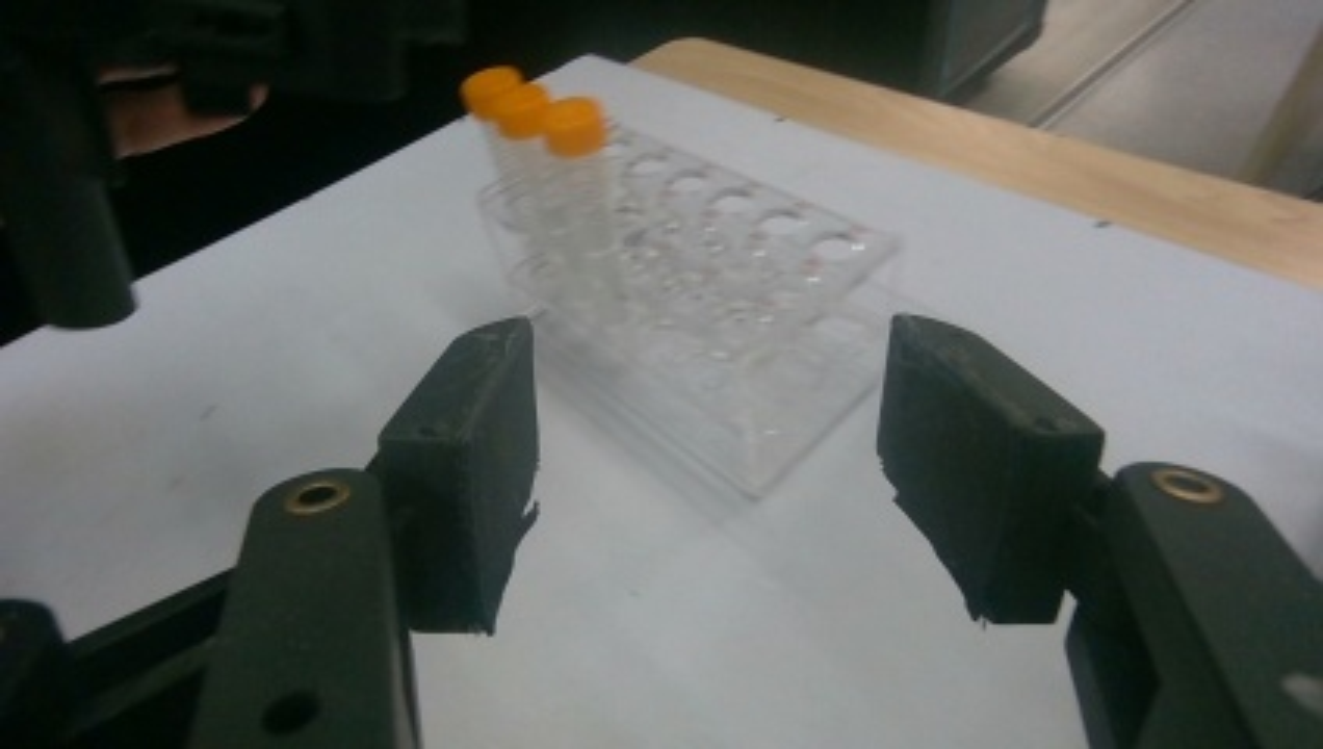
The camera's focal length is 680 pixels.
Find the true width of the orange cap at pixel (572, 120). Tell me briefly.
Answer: It's about 18 mm across.
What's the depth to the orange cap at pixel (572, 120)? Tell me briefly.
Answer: The orange cap at pixel (572, 120) sits about 215 mm away.
